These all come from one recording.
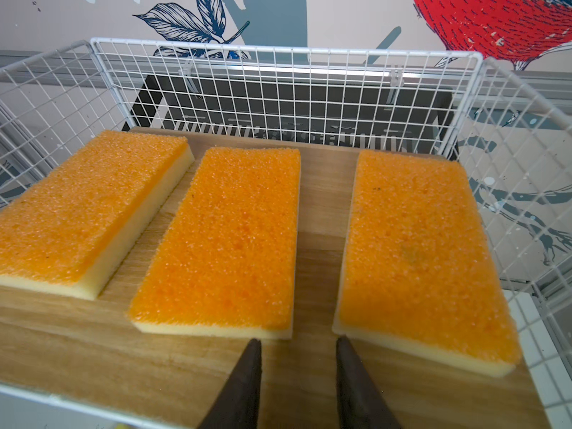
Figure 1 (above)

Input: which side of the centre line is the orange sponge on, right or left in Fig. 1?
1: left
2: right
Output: 2
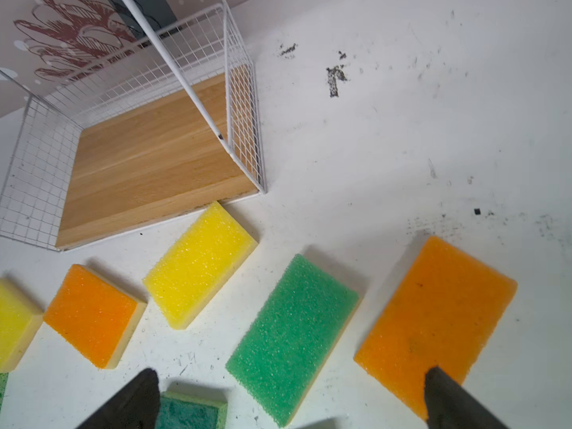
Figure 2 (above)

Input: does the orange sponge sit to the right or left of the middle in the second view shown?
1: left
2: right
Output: 2
